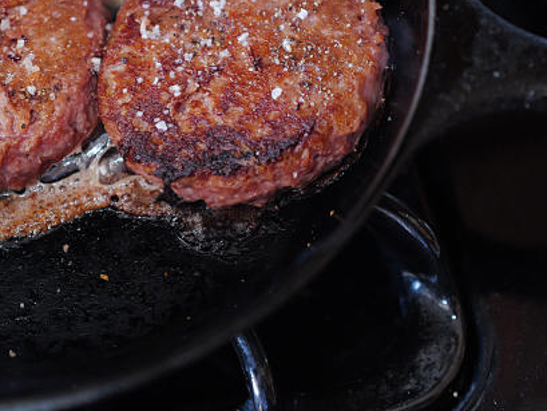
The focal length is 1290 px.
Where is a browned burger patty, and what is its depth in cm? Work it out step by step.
Pixel: (242, 71)
Endpoints: (108, 130), (379, 7)
Span in pixels = √((379 − 108)² + (130 − 7)²) = 298 px
True span ≈ 10.1 cm
Distance = focal length × true span ÷ span in pixels = 1290 × 10.1 ÷ 298 = 43.7 cm
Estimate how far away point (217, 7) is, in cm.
45.3
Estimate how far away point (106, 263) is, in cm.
42.6
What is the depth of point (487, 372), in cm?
41.1
